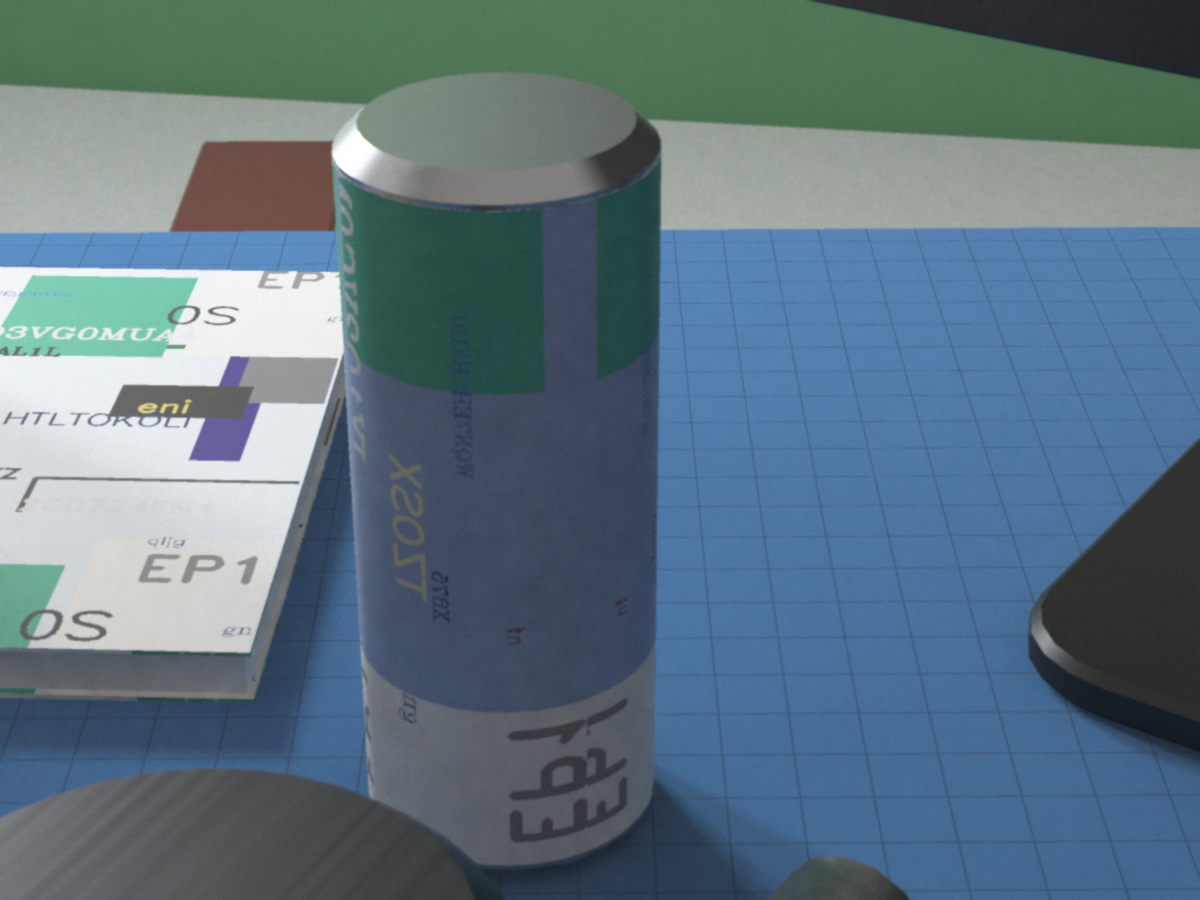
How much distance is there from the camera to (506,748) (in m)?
0.410

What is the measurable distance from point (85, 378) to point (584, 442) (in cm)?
22.6

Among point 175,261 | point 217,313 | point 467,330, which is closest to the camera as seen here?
point 467,330

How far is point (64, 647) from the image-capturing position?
47.2 cm

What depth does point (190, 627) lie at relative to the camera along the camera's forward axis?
1.568 ft

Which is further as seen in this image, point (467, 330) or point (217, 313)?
point (217, 313)

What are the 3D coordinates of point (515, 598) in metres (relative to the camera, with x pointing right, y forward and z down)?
(-0.014, 0.396, 0.025)

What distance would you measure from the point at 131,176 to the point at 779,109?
2.905 ft

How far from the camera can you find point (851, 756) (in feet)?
1.507

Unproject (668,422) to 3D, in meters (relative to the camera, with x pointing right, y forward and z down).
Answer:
(0.017, 0.582, -0.007)

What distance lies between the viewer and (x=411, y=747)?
0.417 m

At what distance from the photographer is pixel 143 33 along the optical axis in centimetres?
340.5

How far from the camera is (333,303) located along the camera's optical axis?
2.015 feet

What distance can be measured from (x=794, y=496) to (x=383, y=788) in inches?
6.09

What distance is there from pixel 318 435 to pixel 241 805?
0.313 m

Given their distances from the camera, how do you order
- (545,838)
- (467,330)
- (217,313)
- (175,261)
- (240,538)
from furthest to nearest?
(175,261) → (217,313) → (240,538) → (545,838) → (467,330)

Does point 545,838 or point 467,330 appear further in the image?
point 545,838

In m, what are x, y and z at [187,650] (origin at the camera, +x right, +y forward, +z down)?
(-0.081, 0.470, 0.039)

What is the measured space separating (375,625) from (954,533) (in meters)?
0.170

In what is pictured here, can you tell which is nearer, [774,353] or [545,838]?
[545,838]

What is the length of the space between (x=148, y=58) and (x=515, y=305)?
124.48 inches

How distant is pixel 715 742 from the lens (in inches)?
18.25

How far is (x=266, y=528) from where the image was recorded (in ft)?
1.682
